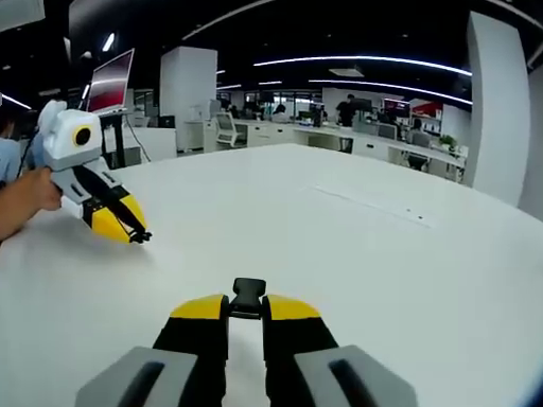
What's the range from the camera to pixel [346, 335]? 14.4 cm
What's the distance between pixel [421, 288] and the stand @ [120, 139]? 109.7 cm
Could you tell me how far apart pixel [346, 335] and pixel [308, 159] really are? 65.6 cm
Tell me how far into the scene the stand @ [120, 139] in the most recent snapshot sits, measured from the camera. 80.1 cm
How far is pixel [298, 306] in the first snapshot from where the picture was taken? 9.8 cm
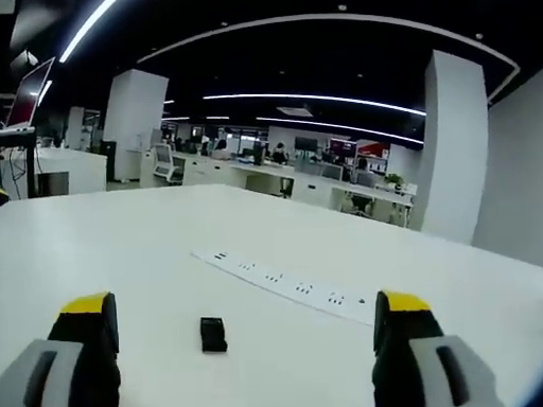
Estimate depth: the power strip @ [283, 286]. 26.3 cm
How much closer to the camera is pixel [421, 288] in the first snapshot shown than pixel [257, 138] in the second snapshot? 469.4 cm
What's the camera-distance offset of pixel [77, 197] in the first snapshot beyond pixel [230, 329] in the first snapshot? 2.8 cm
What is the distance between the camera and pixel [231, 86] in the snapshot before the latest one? 526.7 cm
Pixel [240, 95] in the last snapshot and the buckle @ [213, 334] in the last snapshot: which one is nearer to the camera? the buckle @ [213, 334] in the last snapshot
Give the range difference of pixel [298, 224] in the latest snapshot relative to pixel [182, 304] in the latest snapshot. 35.8 cm
